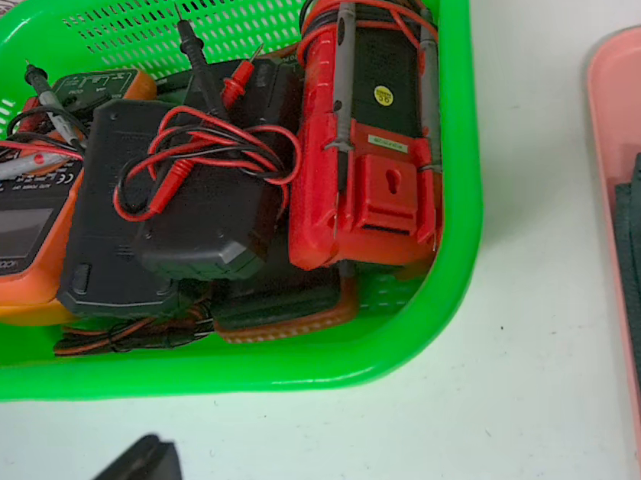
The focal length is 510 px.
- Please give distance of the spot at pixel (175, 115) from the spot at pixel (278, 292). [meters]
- Roughly 0.108m in a straight line.
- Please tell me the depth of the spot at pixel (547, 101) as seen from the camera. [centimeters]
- I'd say 30.8cm.
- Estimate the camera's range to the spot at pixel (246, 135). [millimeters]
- 266mm from the camera.
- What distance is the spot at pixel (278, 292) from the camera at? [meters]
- Roughly 0.306m.
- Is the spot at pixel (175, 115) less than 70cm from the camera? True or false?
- True.
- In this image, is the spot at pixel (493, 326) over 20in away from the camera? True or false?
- False.
